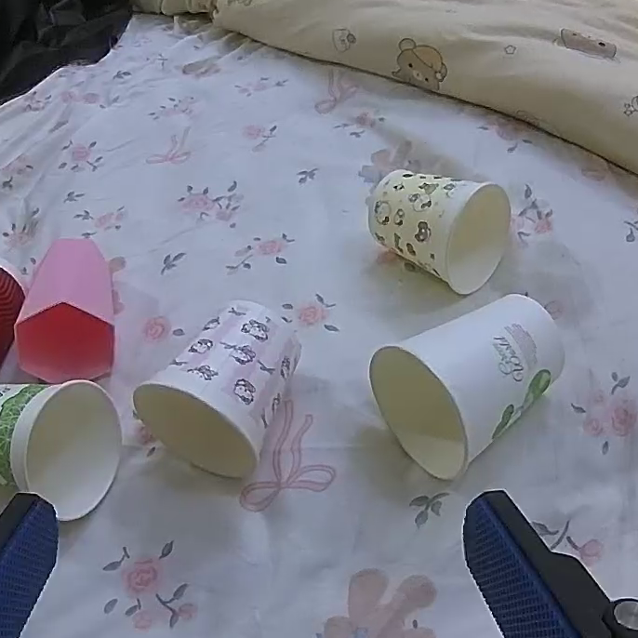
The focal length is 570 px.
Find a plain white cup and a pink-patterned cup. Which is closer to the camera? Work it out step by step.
Plain white cup: pixel (465, 382), depth: about 22.7 cm
Pink-patterned cup: pixel (223, 387), depth: about 26.0 cm
Compare the depths: 22.7 < 26.0
Closer: plain white cup
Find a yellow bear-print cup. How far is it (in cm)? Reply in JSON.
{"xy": [442, 229], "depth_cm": 30.4}
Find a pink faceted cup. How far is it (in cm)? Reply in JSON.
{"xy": [67, 312], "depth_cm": 32.1}
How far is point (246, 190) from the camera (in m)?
0.454
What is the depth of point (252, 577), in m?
0.255
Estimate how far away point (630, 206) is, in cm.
32.6
